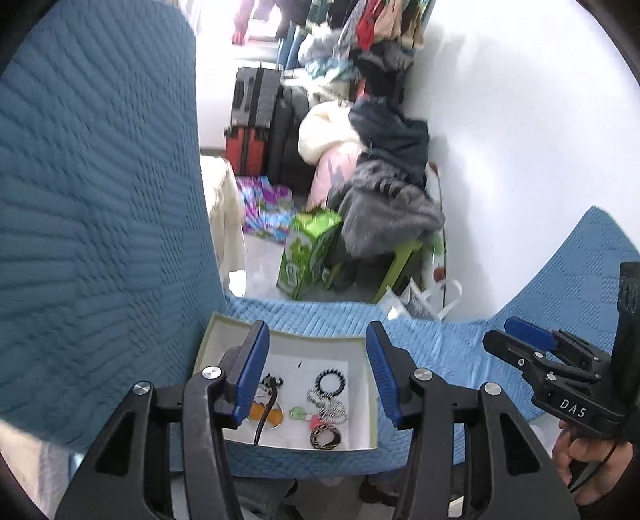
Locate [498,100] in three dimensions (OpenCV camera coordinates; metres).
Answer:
(0.678, -0.609, 0.572)

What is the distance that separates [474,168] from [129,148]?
3.339ft

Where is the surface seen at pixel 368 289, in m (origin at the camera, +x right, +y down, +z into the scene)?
(0.245, 0.120, 1.151)

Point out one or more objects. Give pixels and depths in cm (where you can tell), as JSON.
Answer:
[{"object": "darker blue backrest", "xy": [100, 200]}, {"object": "light blue quilted cover", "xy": [440, 340], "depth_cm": 52.2}, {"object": "silver bead chain", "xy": [326, 406]}, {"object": "black cord", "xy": [271, 399]}, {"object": "black spiral hair tie", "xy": [330, 382]}, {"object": "shallow white box", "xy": [362, 344]}]

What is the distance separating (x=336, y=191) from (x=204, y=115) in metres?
1.56

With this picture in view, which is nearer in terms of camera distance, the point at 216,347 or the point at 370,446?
the point at 370,446

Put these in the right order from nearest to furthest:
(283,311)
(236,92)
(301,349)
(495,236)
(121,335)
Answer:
(121,335), (301,349), (283,311), (495,236), (236,92)

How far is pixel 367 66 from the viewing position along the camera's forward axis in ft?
3.36

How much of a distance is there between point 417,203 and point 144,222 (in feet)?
2.50

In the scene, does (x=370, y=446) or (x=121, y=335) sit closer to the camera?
(x=121, y=335)

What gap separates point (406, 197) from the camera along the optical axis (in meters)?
0.73

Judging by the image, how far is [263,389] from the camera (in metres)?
0.37

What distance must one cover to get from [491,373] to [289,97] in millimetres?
1526

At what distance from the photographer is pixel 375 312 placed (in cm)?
54.0

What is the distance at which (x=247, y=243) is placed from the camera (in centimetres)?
120.0

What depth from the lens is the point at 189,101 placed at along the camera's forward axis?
201 mm

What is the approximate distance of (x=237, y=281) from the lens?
1034 millimetres

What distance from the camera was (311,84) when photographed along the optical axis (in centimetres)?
112.2
